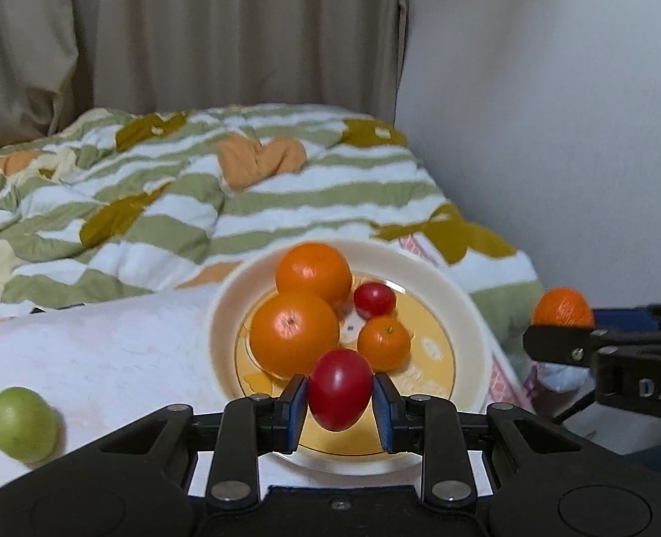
In camera coordinates, the plum at (x=341, y=389) has a depth of 14cm.
The camera's distance to the spot at pixel (x=128, y=255) is greater than its distance to the plate at (x=473, y=330) by 26cm.
The spot at pixel (x=474, y=259) appears at a camera distance of 50cm.
The segment joining the plum at (x=341, y=389) and the plate at (x=473, y=330) has a length of 16cm.
